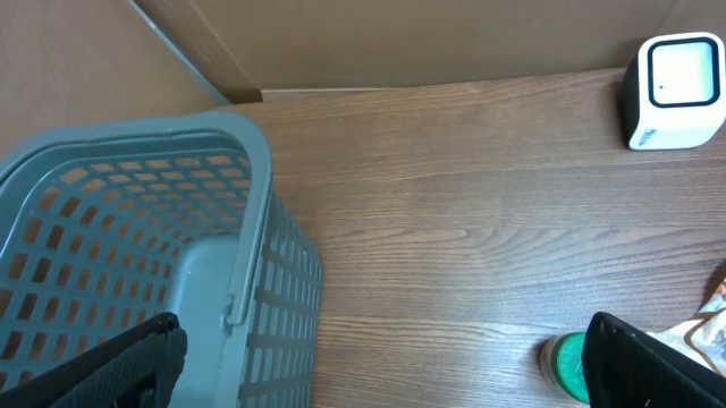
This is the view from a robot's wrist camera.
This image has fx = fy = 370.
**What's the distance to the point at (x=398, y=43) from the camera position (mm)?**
576 mm

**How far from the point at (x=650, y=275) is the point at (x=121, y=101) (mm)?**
775 mm

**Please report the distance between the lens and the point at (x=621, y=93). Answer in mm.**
523 mm

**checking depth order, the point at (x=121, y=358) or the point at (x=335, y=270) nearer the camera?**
The point at (x=121, y=358)

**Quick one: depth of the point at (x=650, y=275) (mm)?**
439 mm

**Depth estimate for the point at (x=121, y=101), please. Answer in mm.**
570 mm

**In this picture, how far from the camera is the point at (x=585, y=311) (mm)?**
441 mm

